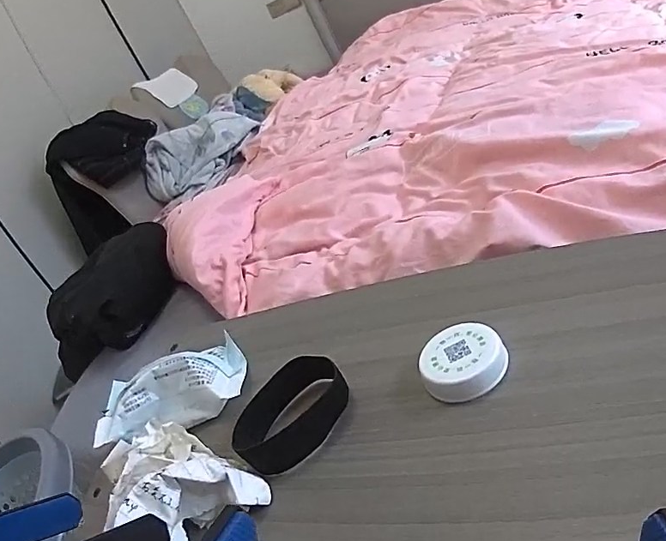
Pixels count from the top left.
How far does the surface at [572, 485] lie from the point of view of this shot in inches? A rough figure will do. Around 6 inches.
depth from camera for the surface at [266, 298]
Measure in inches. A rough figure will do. Close to 25 inches.
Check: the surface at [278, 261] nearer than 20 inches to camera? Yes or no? no
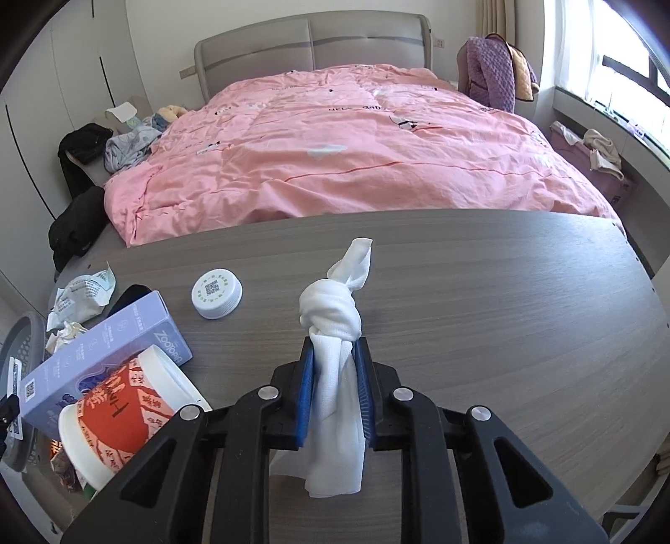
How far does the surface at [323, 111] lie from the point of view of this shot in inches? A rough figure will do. Around 28 inches.
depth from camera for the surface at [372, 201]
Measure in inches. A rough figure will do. Close to 16 inches.
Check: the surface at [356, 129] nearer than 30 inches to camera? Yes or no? yes
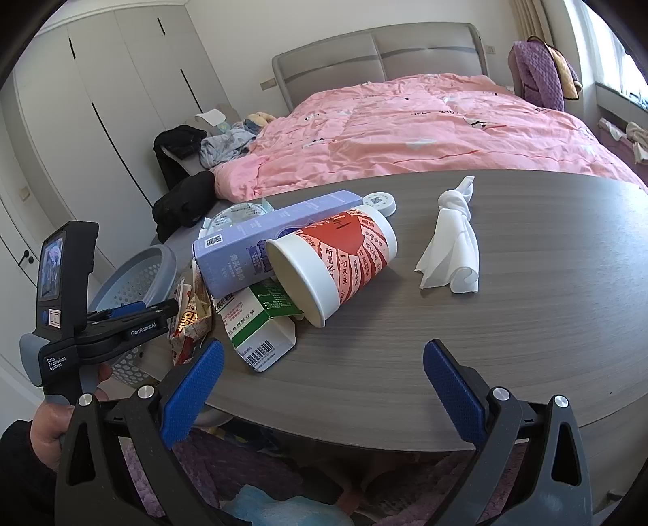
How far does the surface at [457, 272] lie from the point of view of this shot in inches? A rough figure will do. Around 6 inches.
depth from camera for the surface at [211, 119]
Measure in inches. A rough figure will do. Close to 63 inches.
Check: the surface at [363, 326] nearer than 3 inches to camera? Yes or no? no
